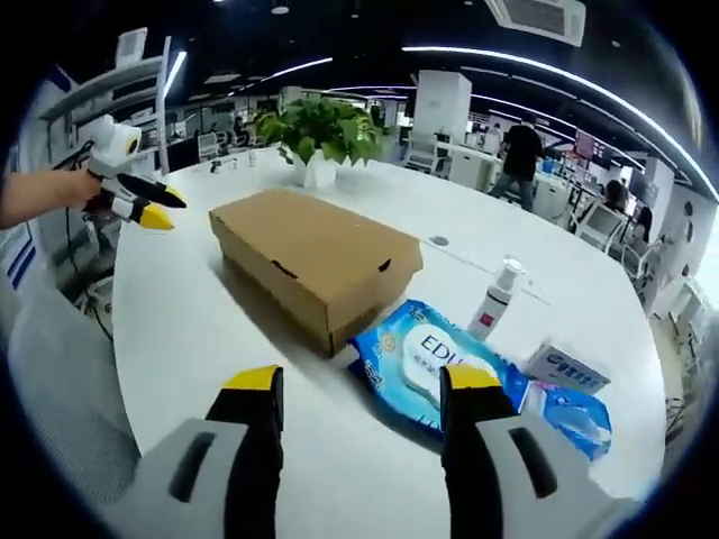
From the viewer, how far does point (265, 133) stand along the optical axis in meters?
0.592

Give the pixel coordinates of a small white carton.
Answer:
[567, 368]

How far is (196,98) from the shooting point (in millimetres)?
3876

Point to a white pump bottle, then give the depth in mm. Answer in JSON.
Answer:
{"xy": [494, 303], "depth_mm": 217}

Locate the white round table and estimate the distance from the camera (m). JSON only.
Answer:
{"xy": [180, 326], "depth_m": 0.244}

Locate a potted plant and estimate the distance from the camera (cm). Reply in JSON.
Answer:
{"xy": [315, 140], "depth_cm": 58.1}

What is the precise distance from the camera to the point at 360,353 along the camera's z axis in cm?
20.2

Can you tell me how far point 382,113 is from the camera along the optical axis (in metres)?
5.310

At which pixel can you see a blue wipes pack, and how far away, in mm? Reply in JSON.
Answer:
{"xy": [433, 365], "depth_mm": 200}

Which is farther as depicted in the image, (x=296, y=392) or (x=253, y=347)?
(x=253, y=347)

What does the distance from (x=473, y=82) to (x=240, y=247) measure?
6.538m

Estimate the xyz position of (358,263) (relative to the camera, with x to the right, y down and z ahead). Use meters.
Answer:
(-0.002, -0.002, 0.233)

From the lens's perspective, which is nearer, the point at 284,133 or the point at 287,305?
the point at 287,305

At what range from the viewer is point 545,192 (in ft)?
6.688

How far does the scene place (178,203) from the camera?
0.264 meters

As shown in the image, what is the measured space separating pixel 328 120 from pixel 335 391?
639 mm

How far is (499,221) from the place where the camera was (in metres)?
0.621

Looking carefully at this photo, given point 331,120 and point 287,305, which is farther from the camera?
point 331,120

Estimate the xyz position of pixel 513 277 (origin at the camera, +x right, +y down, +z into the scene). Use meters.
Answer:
(0.152, 0.012, 0.198)

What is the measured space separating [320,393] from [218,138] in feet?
21.232

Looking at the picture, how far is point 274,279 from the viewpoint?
23.5 cm

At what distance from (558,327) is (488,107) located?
272.07 inches

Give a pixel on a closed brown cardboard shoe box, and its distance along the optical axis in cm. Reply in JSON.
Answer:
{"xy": [315, 264], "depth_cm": 22.6}
